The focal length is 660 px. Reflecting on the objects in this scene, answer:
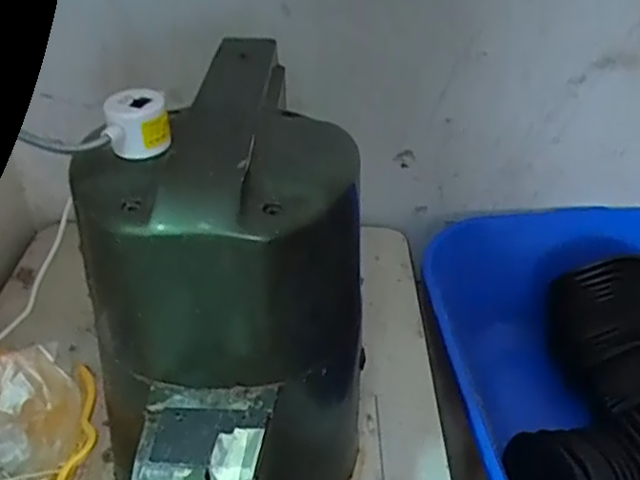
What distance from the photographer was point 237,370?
44.7 centimetres

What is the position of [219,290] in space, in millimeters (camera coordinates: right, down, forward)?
(-63, 31, 410)

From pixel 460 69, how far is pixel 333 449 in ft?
1.42

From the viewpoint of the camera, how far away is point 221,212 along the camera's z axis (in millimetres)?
385

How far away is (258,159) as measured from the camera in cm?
41.8

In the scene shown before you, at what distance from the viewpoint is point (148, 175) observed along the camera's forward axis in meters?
0.41

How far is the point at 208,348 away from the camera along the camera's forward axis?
440mm

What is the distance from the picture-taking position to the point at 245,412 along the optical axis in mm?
434

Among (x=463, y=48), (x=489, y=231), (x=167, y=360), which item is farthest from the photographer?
(x=489, y=231)

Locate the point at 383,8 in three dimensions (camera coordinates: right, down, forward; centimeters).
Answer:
(7.0, -25.5, 72.3)

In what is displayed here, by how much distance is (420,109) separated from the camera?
2.748 ft

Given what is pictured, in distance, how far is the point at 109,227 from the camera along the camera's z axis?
0.40 metres

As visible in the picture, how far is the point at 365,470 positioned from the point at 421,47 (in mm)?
454

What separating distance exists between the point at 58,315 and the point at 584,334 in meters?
0.64

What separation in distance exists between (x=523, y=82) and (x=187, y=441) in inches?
21.54

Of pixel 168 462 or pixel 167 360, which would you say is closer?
pixel 168 462

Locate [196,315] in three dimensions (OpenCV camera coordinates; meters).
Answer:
(-0.080, 0.049, 0.426)

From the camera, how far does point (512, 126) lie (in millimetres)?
845

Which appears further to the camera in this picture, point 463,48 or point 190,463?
point 463,48

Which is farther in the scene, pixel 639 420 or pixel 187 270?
pixel 639 420

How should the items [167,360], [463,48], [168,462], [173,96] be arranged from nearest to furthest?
[168,462] → [167,360] → [463,48] → [173,96]

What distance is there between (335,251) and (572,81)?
462mm

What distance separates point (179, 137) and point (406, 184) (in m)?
0.49
